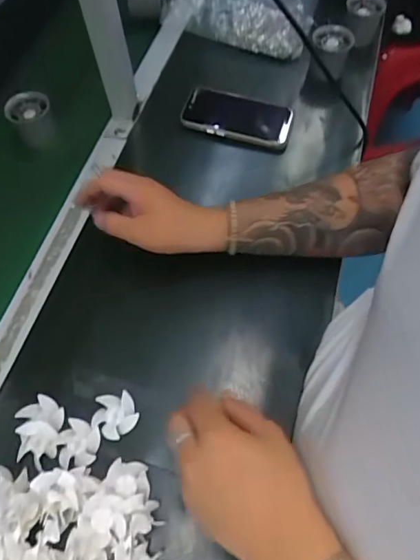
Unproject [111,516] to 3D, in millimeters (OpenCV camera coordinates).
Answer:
(-80, 192, 375)

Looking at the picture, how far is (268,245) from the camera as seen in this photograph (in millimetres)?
479

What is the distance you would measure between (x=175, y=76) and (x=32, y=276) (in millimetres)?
364

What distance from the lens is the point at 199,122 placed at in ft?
1.978

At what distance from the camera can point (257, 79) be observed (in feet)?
2.138

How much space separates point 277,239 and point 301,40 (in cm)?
38.5

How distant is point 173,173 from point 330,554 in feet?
1.648

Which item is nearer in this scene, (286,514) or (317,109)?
(286,514)

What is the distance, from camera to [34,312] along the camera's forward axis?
1.601 ft

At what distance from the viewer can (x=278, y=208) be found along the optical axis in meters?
0.464

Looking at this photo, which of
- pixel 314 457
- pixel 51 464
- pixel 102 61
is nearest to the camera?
pixel 314 457

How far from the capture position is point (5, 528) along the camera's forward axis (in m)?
0.358

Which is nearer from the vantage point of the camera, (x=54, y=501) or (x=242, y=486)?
(x=242, y=486)

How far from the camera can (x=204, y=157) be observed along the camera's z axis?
0.627 m

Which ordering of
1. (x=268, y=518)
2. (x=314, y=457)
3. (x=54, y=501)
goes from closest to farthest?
(x=268, y=518), (x=314, y=457), (x=54, y=501)

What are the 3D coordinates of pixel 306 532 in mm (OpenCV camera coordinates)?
(61, 160, 293)

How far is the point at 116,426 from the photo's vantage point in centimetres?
43.0

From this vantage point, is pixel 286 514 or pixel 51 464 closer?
pixel 286 514

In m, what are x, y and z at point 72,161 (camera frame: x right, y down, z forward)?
(-0.194, -0.168, 0.636)

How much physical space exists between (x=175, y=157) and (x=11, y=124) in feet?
0.705

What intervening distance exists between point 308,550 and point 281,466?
0.051 m

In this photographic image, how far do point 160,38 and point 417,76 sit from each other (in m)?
0.747

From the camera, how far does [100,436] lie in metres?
0.424
